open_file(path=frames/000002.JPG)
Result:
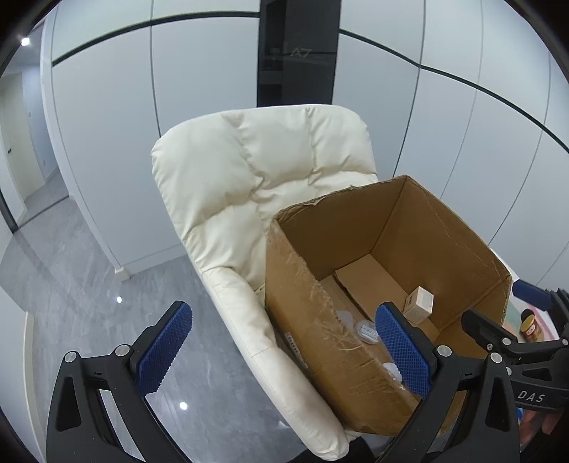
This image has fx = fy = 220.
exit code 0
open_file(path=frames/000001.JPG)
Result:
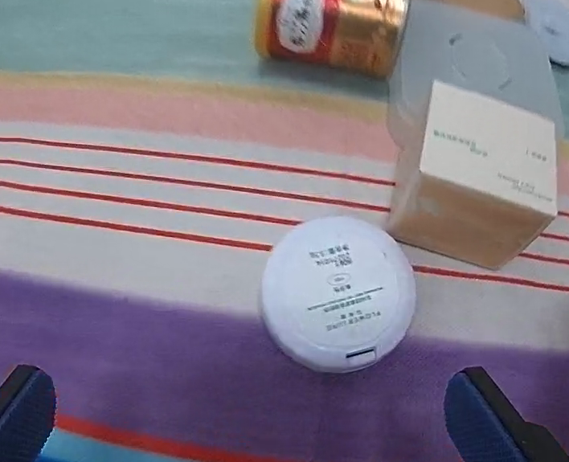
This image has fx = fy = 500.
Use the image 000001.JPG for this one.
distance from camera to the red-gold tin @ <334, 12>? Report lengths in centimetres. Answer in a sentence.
It's 18.6 cm away.

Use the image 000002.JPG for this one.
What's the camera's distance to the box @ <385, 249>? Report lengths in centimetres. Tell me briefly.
Approximately 45.4 cm.

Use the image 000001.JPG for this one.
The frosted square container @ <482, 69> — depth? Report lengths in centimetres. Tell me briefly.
Somewhere near 20.3 cm.

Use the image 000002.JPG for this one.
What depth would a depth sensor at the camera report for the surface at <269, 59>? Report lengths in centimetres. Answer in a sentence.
It's about 60.2 cm away.

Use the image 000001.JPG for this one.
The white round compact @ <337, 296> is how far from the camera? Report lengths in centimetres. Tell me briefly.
Looks like 16.7 cm.

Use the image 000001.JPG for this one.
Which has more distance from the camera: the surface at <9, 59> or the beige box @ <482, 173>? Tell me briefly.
The surface at <9, 59>, I'd say.

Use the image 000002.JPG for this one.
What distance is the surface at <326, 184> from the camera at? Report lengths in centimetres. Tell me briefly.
50.0 cm from the camera.

